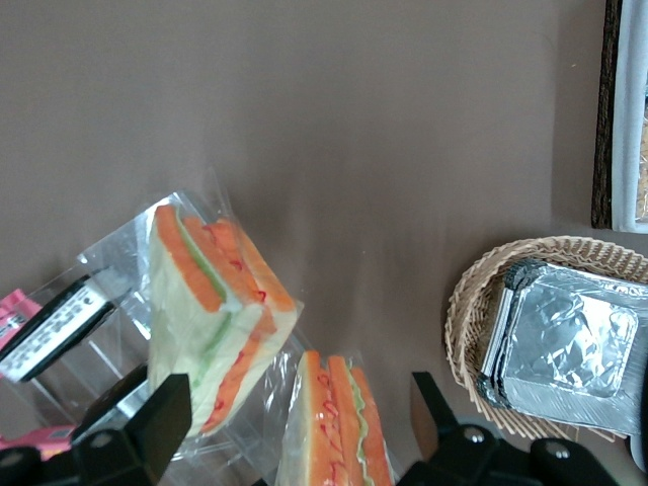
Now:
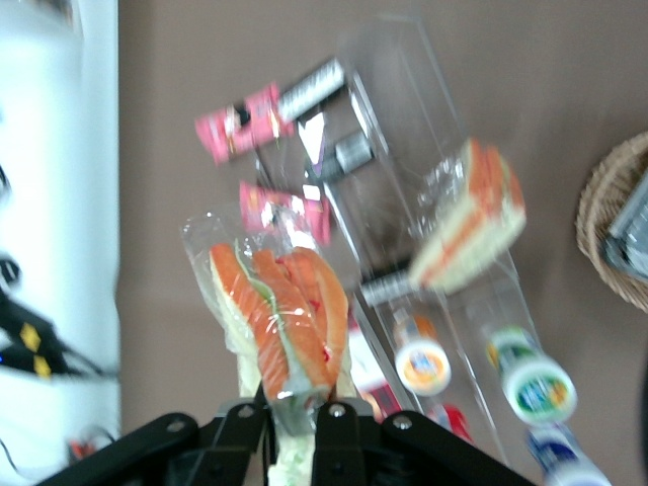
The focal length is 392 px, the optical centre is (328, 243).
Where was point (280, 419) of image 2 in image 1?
moved
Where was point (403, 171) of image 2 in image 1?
hidden
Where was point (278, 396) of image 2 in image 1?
moved
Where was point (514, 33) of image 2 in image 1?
[334, 166]
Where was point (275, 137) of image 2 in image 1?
hidden
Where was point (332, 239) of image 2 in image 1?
hidden
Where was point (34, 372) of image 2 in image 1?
out of view
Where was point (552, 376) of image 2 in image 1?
out of view
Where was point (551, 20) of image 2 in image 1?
[368, 148]
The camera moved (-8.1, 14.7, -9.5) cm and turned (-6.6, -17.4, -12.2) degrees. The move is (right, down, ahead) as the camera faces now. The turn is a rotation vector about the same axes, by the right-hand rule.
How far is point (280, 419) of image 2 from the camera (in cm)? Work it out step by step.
Same point in image 1: it moved, so can't triangulate
Depth: about 12.0 cm
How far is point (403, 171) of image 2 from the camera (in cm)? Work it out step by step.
Same point in image 1: hidden, so can't triangulate
Depth: about 52.9 cm
